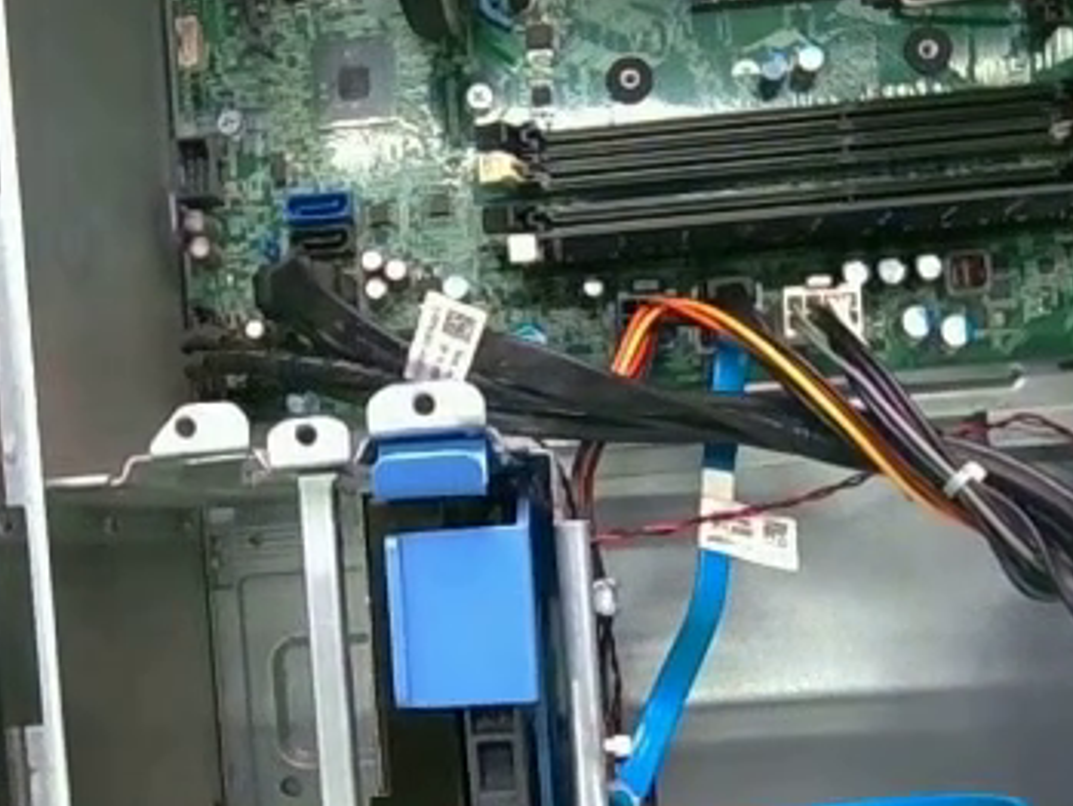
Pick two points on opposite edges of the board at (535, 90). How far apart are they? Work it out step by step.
Physical size ≈ 20.1 cm
Edges: (176, 90), (957, 90)
Apparent size = 957 − 176 = 781 px
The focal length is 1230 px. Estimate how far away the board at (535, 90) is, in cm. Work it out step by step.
Depth = focal length × physical size / apparent size = 1230 × 20.1 / 781 = 31.7 cm
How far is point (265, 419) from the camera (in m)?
0.324
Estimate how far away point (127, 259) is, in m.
0.275
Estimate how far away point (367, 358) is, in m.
0.260
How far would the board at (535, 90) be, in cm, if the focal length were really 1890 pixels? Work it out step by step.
Depth = focal length × physical size / apparent size = 1890 × 20.1 / 781 = 48.6 cm
